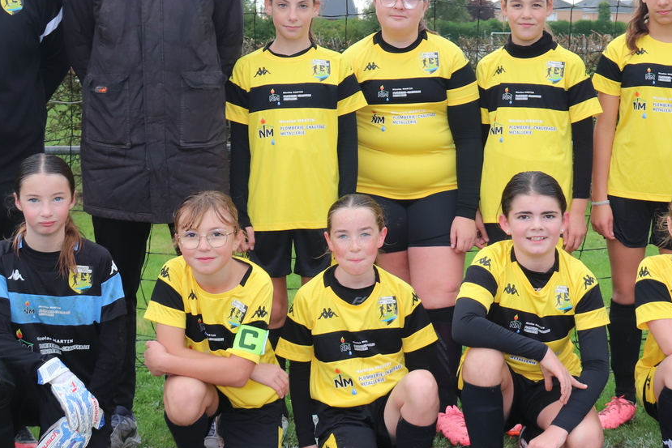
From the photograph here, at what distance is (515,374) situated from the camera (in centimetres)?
338

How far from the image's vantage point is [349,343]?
11.0 feet

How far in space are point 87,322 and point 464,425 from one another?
1.55 metres

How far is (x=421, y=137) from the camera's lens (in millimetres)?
3739

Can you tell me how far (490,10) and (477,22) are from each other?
0.45 ft

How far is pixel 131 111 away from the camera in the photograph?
12.0 ft

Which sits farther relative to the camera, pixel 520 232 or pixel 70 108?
pixel 70 108

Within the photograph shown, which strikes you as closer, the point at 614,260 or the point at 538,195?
the point at 538,195

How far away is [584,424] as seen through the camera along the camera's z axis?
10.3 ft

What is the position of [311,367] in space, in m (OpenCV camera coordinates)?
(-0.08, 0.51, 3.41)

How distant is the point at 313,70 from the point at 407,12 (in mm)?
434

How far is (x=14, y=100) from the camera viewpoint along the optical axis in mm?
3821

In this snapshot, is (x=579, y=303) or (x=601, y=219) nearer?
(x=579, y=303)

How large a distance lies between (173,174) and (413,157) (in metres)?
0.93

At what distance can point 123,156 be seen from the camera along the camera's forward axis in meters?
3.69

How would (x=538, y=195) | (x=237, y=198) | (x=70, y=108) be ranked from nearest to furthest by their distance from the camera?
(x=538, y=195) < (x=237, y=198) < (x=70, y=108)

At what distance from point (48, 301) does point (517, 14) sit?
206 centimetres

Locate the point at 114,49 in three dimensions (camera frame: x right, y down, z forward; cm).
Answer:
(-83, -67, 369)

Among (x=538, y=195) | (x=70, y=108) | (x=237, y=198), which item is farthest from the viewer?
(x=70, y=108)

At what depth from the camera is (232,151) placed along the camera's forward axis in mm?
3818

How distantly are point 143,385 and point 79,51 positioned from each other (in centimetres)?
186

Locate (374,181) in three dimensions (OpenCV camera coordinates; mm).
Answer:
(156, -175, 3819)

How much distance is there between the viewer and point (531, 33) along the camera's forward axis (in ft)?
12.1
